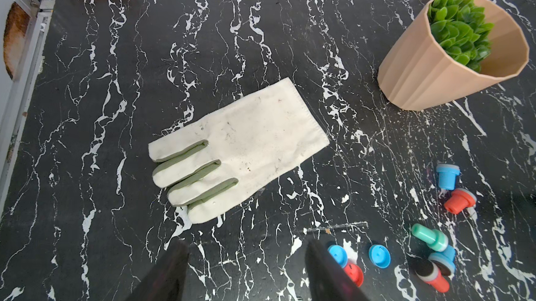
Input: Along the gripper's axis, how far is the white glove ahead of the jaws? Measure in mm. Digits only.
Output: 212
